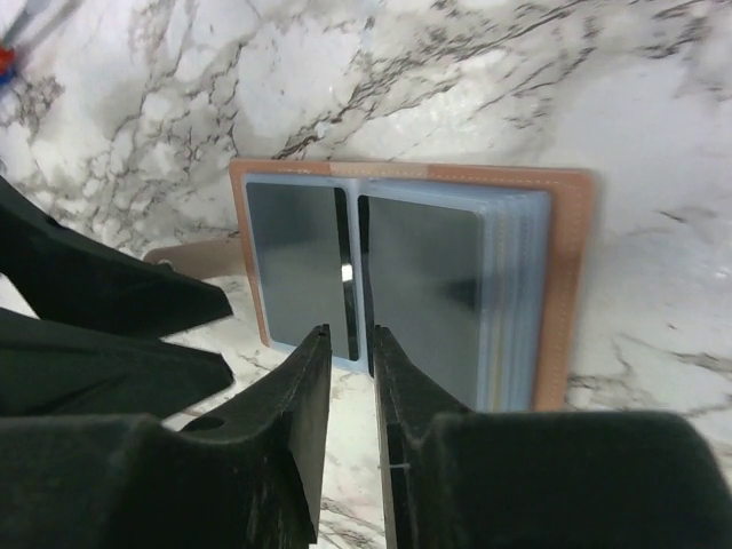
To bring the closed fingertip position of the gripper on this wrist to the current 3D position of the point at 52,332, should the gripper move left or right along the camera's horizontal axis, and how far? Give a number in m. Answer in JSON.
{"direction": "left", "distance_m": 0.094}

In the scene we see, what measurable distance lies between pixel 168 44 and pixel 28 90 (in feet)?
0.47

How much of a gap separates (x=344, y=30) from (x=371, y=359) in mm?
139

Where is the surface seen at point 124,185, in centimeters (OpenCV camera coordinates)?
(-15.1, -5.6, 27.3)

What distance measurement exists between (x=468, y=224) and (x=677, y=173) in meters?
0.06

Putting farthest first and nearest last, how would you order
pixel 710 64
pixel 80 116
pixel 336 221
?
pixel 80 116
pixel 336 221
pixel 710 64

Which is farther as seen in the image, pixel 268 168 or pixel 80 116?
pixel 80 116

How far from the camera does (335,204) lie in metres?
0.19

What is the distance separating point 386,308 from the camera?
0.19 m

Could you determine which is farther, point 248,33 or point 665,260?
point 248,33

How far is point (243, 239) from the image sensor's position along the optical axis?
0.23 m

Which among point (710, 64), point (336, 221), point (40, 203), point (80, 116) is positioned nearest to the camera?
point (710, 64)

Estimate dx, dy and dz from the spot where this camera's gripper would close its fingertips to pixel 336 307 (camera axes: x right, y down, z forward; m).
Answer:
(-0.009, -0.006, 0.058)

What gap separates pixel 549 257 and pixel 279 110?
128 mm

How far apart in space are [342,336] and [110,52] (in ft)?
0.64

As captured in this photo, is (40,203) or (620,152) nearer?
(620,152)

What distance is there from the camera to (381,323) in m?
0.19

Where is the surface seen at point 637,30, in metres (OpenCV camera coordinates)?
(0.076, -0.070, 0.126)

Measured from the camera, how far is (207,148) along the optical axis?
0.741 feet

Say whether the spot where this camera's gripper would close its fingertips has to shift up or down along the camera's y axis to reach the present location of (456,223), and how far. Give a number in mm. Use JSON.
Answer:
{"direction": "up", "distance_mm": 37}

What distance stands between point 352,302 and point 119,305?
0.10 m

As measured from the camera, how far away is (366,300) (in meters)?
0.19

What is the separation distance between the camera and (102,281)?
193 mm

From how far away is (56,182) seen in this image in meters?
0.31

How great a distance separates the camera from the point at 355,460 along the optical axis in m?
0.26

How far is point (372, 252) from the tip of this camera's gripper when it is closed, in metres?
0.04

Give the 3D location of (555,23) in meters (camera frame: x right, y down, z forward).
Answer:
(0.056, -0.077, 0.135)
